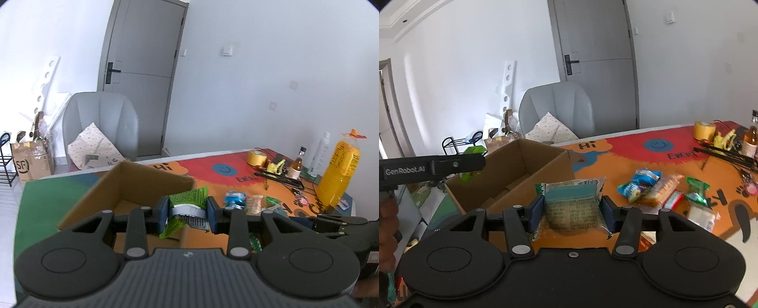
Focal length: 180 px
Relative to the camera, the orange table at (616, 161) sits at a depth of 46 centimetres.
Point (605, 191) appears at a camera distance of 36 centimetres.
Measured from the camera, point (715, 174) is 32 centimetres away.
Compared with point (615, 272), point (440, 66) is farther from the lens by 150 centimetres.
